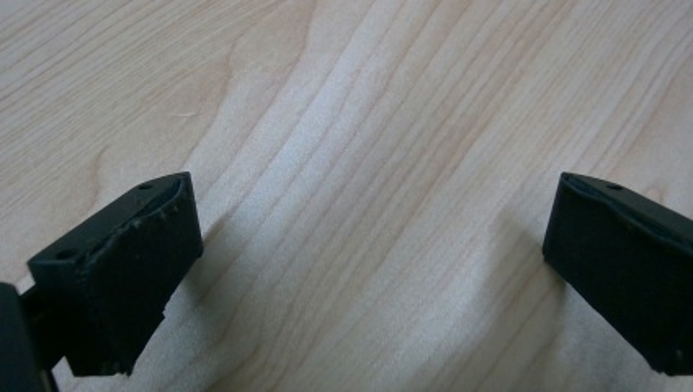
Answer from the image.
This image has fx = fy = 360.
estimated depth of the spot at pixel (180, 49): 12 cm
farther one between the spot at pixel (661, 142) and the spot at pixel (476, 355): The spot at pixel (661, 142)
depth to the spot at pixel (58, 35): 12 cm
